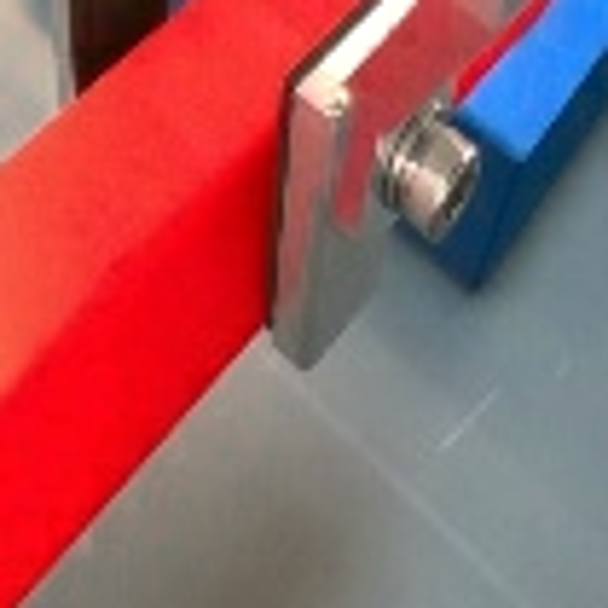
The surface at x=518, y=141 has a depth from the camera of 11 in.
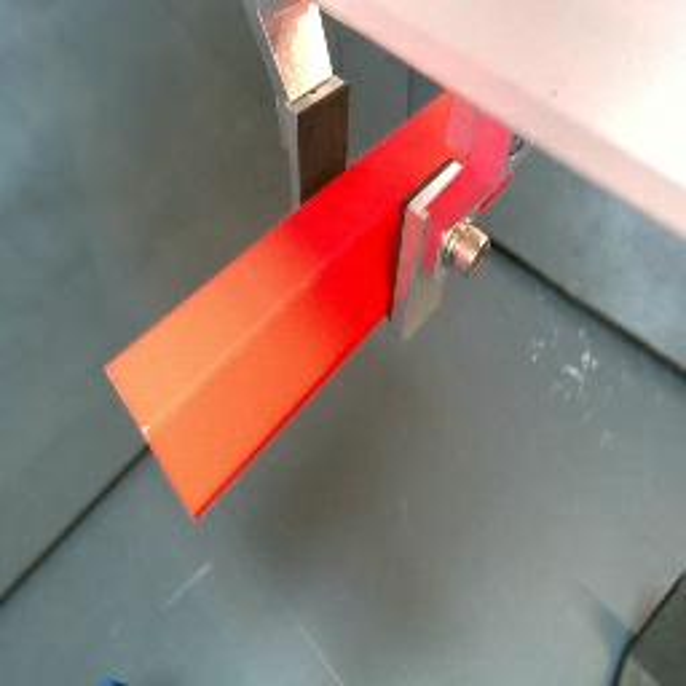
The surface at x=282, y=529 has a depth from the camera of 9 in.
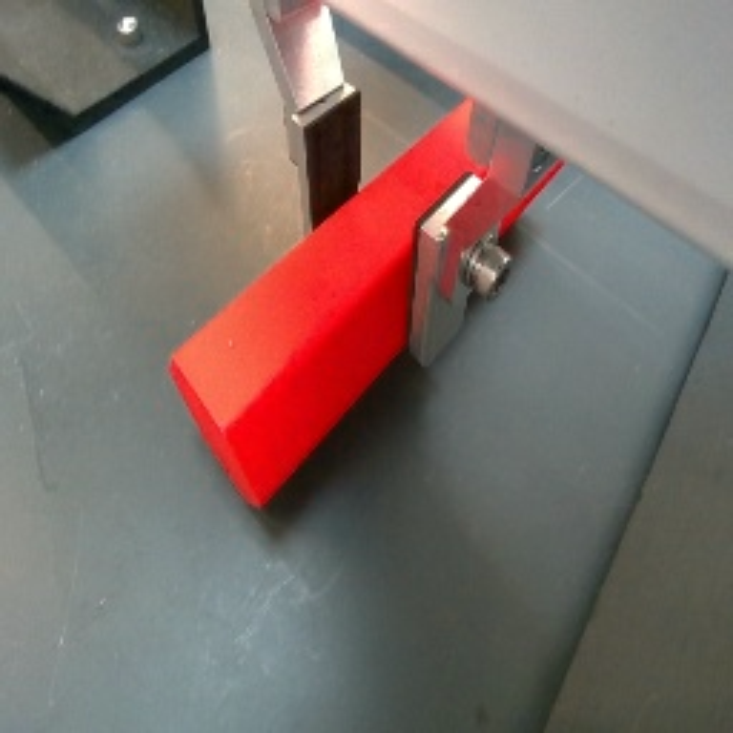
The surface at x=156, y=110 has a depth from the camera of 8 in.
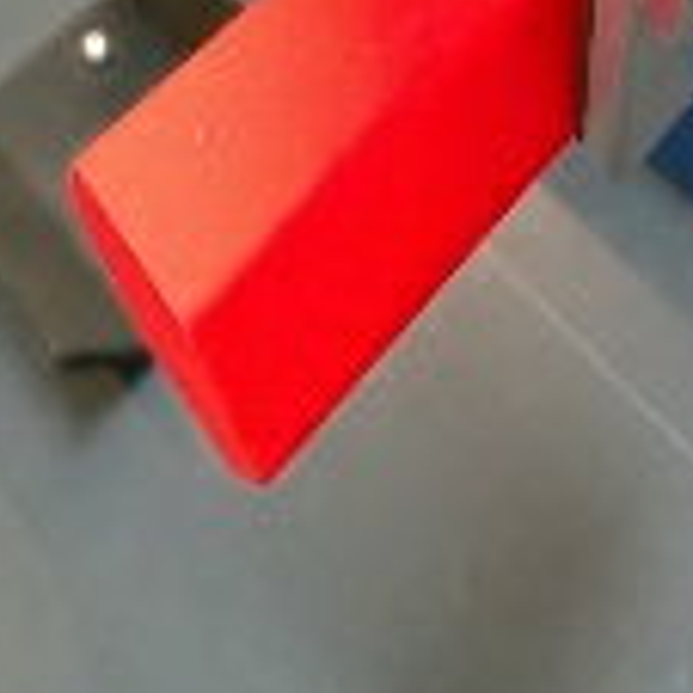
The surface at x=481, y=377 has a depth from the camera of 13 in.
